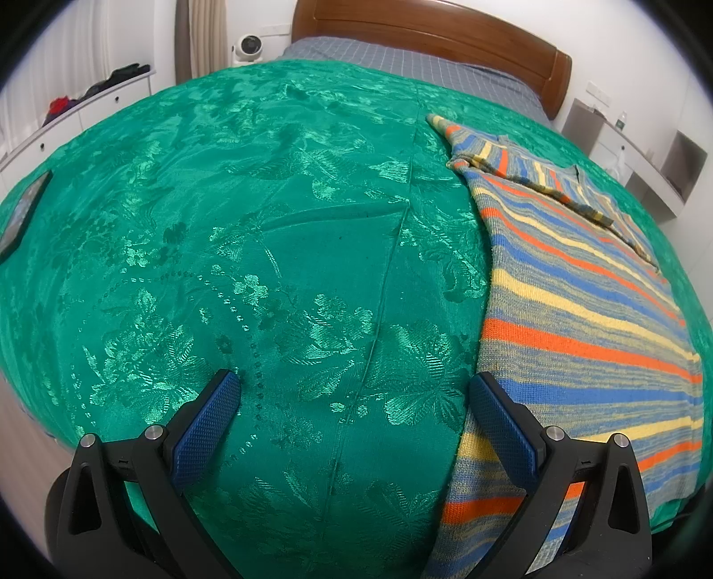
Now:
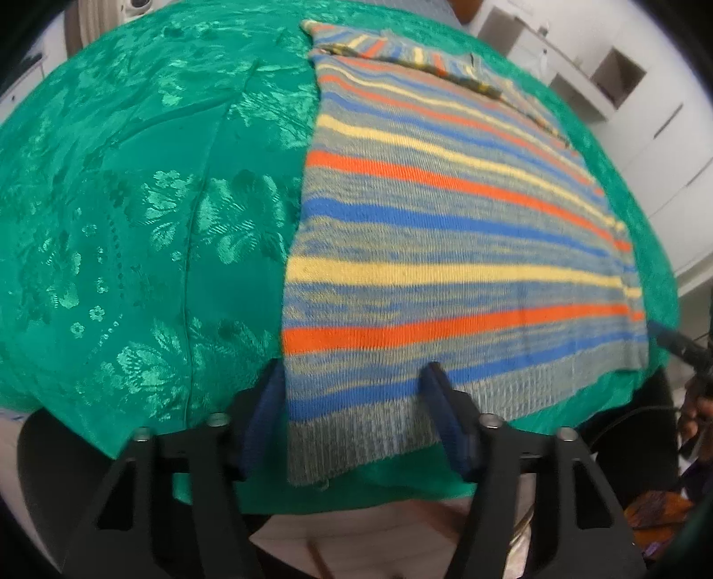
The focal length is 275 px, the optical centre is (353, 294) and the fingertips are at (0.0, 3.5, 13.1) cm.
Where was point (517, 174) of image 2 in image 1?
[633, 330]
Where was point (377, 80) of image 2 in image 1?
[524, 213]
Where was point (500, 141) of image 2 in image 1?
[620, 289]
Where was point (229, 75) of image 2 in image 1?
[385, 176]
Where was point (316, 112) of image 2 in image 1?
[486, 256]
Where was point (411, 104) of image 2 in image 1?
[554, 247]
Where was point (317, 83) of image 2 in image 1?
[479, 214]
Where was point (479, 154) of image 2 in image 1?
[608, 311]
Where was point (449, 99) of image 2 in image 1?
[578, 238]
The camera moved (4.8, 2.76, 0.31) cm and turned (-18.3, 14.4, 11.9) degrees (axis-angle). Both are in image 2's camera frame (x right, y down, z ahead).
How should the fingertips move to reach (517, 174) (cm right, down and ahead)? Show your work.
Same point in image 1: (633, 330)
Lens distortion: too large to triangulate
Estimated depth ≈ 15.8 cm
Right of the camera ≈ 11.8 cm
Down from the camera ≈ -8.6 cm
Offset = (right, down, depth) - fingertips = (11.8, -8.6, 15.8) - (0.0, 3.5, 13.1) = (11.8, -12.1, 2.7) cm
Would the fingertips close on that exact spot? no
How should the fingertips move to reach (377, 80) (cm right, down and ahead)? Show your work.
Same point in image 1: (524, 213)
Lens distortion: too large to triangulate
Estimated depth ≈ 16.6 cm
Right of the camera ≈ 1.9 cm
Down from the camera ≈ -16.7 cm
Offset = (right, down, depth) - fingertips = (1.9, -16.7, 16.6) - (0.0, 3.5, 13.1) = (1.9, -20.2, 3.5) cm
Would the fingertips close on that exact spot? no
